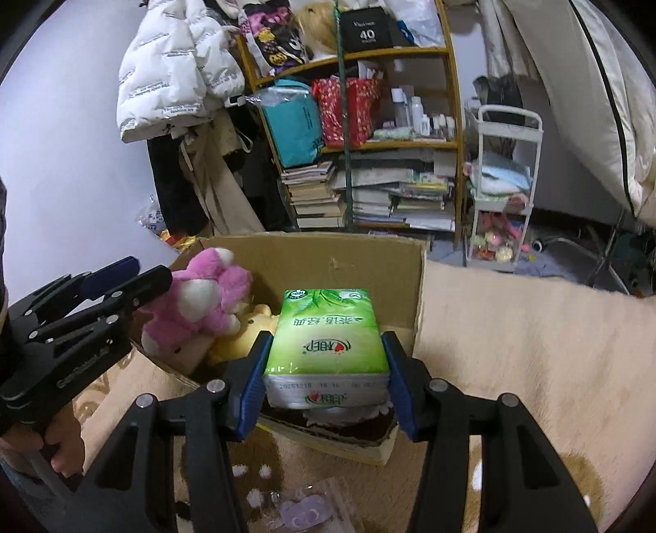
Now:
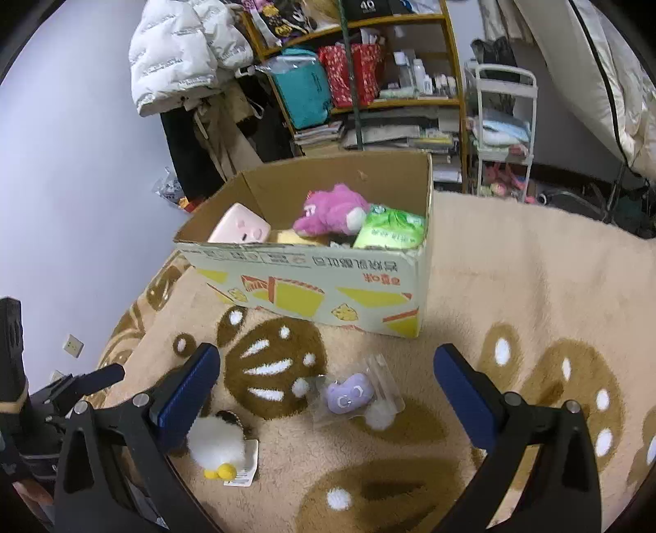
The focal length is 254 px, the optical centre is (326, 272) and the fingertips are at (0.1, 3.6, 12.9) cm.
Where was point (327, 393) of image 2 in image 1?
[282, 510]
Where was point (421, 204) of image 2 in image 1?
[409, 310]
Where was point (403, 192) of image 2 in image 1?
[386, 287]
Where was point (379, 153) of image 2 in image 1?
[360, 234]
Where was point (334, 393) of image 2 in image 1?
[289, 513]
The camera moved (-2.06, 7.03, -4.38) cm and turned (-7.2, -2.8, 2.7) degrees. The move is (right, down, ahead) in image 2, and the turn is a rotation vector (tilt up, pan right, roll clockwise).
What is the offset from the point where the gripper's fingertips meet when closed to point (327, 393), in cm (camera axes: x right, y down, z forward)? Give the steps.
Same point in image 1: (282, 510)
Lens distortion: too large to triangulate
Depth ≈ 20.3 cm
Right of the camera ≈ 0.1 cm
Down from the camera ≈ 10.5 cm
From the fingertips = (right, down, depth) - fingertips = (0.1, 10.5, 20.3) - (0.1, 3.6, 12.9) = (0.0, 6.9, 7.4) cm
Between the fingers? no
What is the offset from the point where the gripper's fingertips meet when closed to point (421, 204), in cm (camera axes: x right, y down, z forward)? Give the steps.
Same point in image 1: (409, 310)
Lens distortion: too large to triangulate
Depth ≈ 25.8 cm
Right of the camera ≈ 10.4 cm
Down from the camera ≈ -7.5 cm
From the fingertips = (right, down, depth) - fingertips = (10.4, -7.5, 25.8) - (0.1, 3.6, 12.9) = (10.3, -11.1, 12.9) cm
Between the fingers? no
